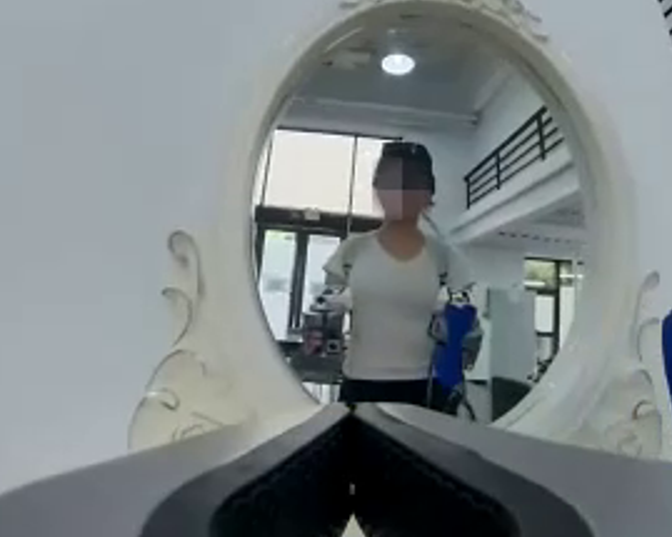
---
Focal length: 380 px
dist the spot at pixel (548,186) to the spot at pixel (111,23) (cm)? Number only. 64.7
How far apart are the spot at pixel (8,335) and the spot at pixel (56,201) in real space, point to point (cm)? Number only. 17.7
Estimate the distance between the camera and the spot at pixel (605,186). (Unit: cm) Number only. 42.0
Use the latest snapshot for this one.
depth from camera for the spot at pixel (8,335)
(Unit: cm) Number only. 38.2
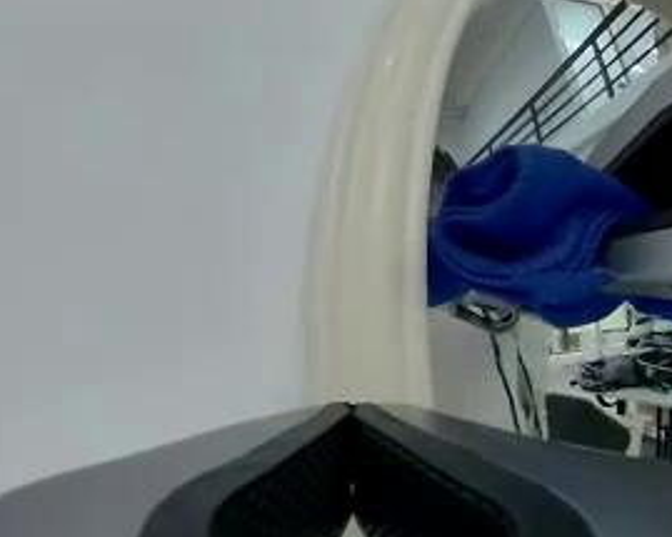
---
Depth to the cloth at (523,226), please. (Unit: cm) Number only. 12.6
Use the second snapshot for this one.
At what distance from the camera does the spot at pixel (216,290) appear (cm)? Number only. 15.0
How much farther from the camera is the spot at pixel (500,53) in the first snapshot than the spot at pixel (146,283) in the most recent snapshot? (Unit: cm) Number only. 31.6
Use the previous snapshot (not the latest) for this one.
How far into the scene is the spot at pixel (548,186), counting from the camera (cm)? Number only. 45.3
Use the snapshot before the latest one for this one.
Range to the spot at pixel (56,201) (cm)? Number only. 39.6
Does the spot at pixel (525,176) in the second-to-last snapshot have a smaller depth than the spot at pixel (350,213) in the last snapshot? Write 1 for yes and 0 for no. 0
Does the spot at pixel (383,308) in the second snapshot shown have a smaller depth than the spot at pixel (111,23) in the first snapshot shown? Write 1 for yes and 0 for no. 1
